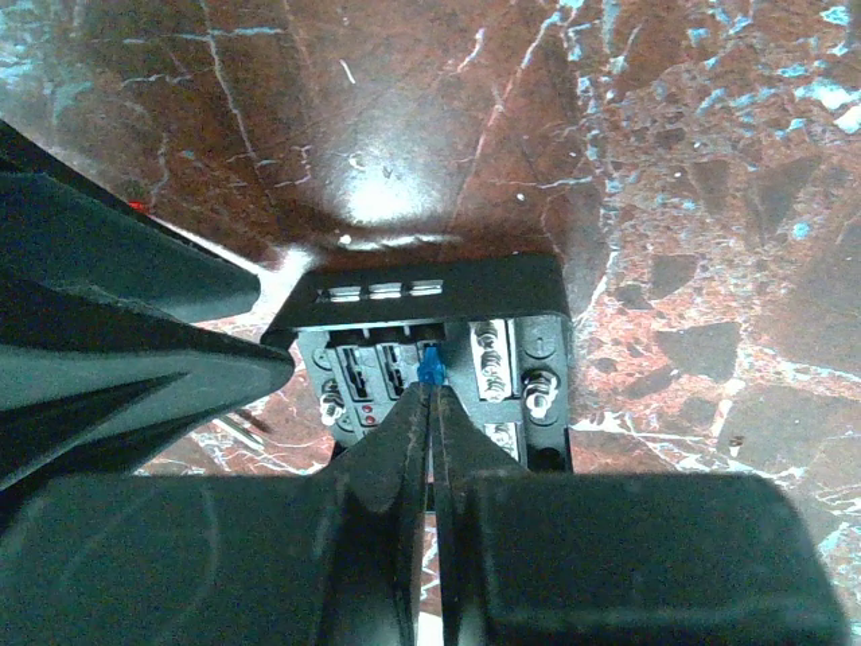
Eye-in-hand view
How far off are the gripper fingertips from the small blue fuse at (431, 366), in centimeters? Approx. 0.9 centimeters.
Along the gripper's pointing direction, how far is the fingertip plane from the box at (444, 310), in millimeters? Approx. 14 millimeters.
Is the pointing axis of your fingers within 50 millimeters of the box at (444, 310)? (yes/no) Yes.
